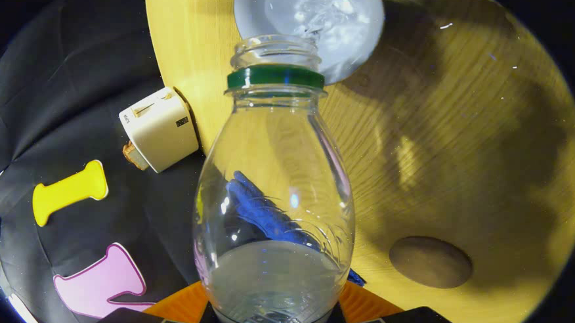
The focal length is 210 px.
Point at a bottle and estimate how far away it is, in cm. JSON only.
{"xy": [275, 215], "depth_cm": 6.7}
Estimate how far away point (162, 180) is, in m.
0.48
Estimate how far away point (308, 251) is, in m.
0.07
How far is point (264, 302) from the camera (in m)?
0.07
